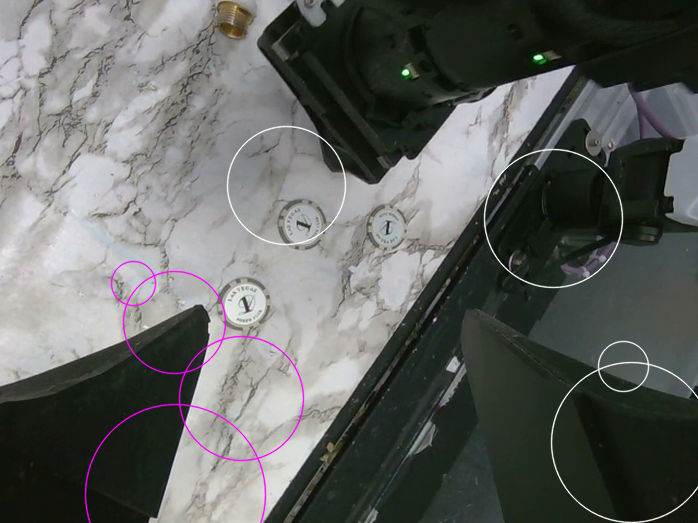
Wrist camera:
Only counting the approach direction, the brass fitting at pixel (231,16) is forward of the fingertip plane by twenty-three centimetres.
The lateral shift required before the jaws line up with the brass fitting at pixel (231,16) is seven centimetres to the left.
